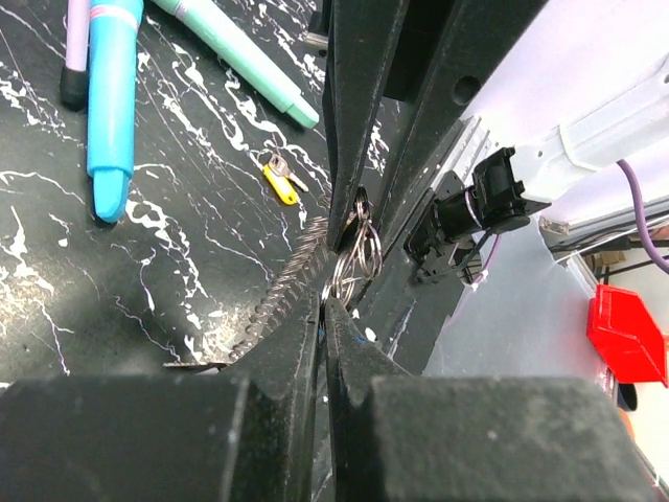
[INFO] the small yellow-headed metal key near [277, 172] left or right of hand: Left
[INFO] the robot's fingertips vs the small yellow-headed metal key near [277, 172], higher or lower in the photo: Lower
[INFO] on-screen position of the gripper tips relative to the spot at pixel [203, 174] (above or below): Below
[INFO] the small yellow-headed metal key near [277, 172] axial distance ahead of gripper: 25.8 cm
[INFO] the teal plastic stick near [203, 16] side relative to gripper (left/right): Left
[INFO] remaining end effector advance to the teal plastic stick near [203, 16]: 34.6 cm
